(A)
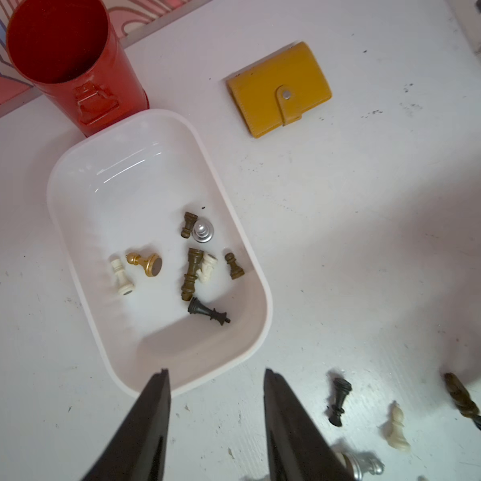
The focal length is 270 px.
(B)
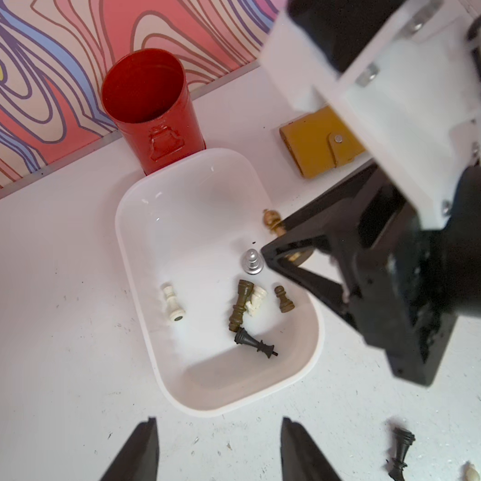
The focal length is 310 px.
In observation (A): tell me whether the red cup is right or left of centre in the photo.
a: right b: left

b

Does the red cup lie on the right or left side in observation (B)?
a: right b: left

b

